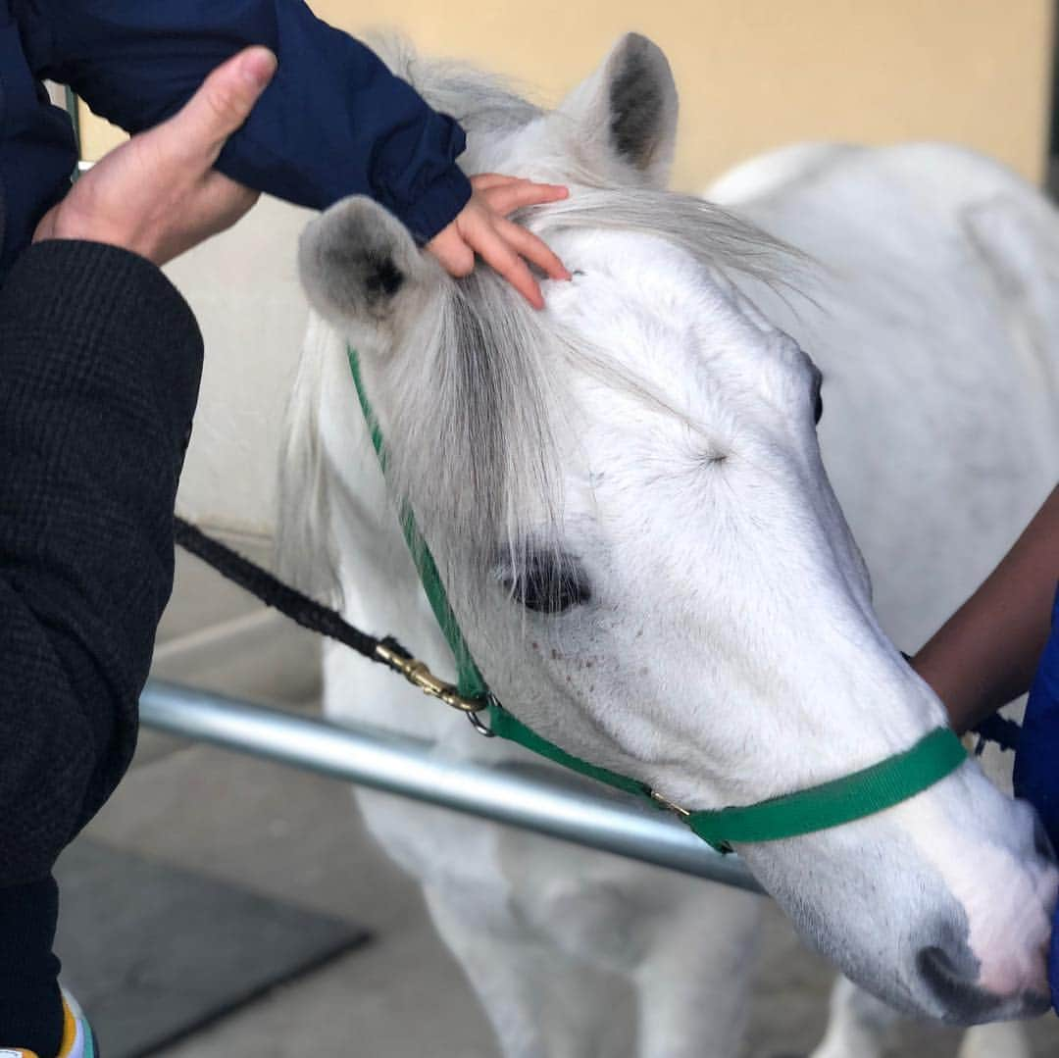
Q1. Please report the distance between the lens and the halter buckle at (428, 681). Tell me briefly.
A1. That's 1.46 m.

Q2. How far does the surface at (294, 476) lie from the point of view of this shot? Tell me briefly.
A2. Roughly 1.58 m.

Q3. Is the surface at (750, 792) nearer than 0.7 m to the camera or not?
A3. No.

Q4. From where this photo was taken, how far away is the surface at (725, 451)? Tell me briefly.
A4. Somewhere near 1.27 m.

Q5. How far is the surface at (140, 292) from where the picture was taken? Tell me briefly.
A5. 1.11 m or so.

